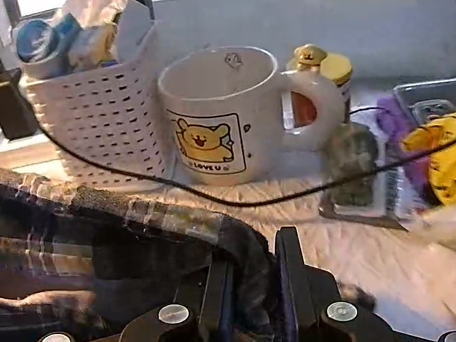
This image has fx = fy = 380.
> What depth does the camera see the white basket at? Use inches. A rough figure will do. Spell it out.
ten inches
> Distance of the bear mug from the lens? Use inches. A rough figure will do. Spell it out.
eleven inches
> Give me the width of the bear mug, please. Use inches. A rough figure will do. Spell it out.
five inches
